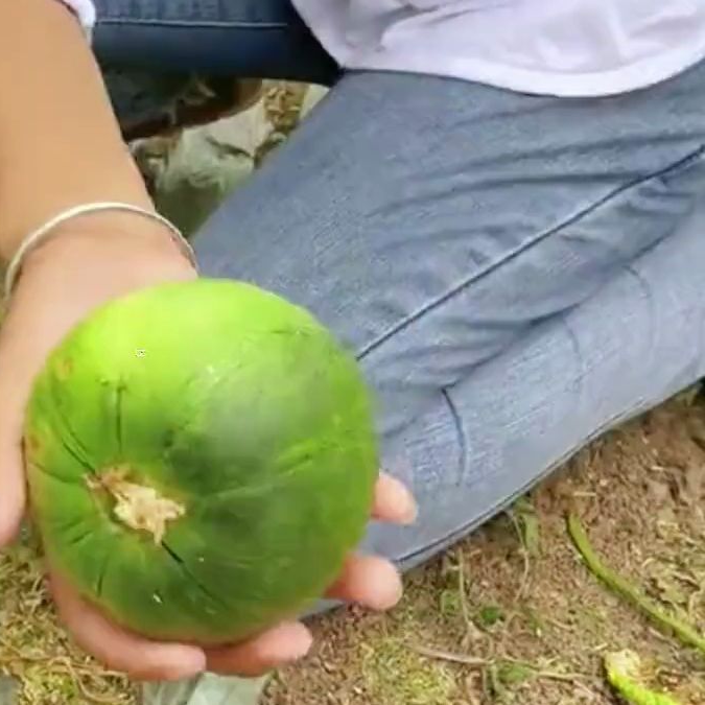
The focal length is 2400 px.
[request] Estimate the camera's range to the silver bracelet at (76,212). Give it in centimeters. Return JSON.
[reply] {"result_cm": 84.0}
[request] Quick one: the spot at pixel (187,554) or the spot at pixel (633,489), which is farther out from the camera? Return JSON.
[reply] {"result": "spot at pixel (633,489)"}
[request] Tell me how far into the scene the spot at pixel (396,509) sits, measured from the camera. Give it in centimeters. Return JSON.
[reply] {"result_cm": 80.3}
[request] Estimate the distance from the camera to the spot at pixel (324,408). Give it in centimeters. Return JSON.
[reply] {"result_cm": 71.5}
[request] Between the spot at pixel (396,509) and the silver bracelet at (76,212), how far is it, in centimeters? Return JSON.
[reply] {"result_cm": 15.2}
